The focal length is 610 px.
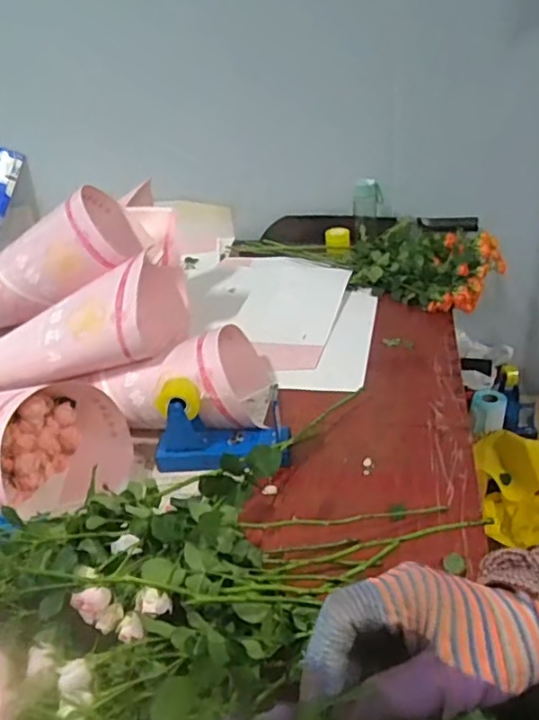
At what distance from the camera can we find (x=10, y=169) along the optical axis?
1768 mm

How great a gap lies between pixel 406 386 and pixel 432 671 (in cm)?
80.3

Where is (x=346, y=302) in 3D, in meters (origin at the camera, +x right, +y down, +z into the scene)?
(0.175, -0.129, 1.386)

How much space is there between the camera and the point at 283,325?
1.420m

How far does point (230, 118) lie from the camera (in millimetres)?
1501

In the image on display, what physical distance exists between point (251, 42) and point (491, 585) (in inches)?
47.77

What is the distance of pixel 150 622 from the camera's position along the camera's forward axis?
57.6 centimetres

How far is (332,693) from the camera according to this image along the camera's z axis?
28.4 centimetres

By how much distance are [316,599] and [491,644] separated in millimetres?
357

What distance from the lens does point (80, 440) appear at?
3.119 ft

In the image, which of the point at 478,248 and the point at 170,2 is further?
the point at 478,248

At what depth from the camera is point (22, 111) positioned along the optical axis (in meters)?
1.715

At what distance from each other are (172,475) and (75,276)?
1.394 ft

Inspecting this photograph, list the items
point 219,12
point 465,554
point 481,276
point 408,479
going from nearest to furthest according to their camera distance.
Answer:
point 465,554 → point 408,479 → point 219,12 → point 481,276

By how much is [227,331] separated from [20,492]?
1.469 feet

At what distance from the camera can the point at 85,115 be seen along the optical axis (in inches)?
64.97

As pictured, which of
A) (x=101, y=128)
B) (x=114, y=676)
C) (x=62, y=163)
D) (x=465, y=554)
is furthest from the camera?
(x=62, y=163)

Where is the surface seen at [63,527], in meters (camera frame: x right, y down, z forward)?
(-0.238, 0.194, 0.709)

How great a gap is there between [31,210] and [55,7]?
2.236 feet

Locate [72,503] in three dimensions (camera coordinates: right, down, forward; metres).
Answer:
(-0.298, 0.219, 0.930)

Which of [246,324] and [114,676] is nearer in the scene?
[114,676]

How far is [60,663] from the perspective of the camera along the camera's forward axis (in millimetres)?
560

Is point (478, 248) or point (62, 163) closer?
point (478, 248)
